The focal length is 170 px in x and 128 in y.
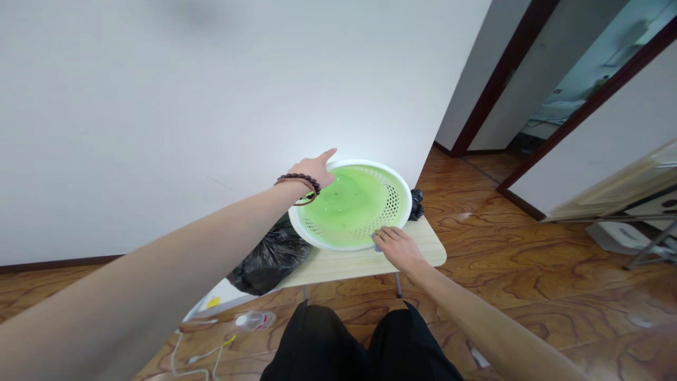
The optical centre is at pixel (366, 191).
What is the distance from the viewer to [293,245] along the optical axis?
44.7cm

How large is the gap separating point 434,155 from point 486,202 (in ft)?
3.223

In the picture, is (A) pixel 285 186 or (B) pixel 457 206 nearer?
(A) pixel 285 186

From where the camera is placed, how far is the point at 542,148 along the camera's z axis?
3.753ft

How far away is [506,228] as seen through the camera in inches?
47.39

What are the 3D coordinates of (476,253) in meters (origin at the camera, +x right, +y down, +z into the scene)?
(0.663, 0.496, 1.008)

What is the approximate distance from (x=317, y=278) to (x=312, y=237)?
0.198 meters

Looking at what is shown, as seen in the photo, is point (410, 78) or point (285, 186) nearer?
point (285, 186)

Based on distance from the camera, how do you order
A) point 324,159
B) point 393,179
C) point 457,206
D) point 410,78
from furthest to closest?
point 457,206
point 410,78
point 393,179
point 324,159

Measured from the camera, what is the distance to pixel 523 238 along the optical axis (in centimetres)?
114.2

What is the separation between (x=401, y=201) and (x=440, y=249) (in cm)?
27.2

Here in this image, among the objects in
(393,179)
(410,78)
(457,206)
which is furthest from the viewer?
(457,206)

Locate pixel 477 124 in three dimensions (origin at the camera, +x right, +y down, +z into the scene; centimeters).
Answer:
(113.5, -91.6, 171.8)

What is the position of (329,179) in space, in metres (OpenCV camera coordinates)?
(-0.067, -0.031, 0.302)

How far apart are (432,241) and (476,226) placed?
845 millimetres

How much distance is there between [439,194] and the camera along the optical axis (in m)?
1.464

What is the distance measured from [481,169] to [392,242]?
2029mm

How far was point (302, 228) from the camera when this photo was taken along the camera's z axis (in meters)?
0.339

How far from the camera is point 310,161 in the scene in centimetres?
30.0

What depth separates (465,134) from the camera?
6.150ft

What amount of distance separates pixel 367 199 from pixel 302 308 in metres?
0.453

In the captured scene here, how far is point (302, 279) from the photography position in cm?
43.4
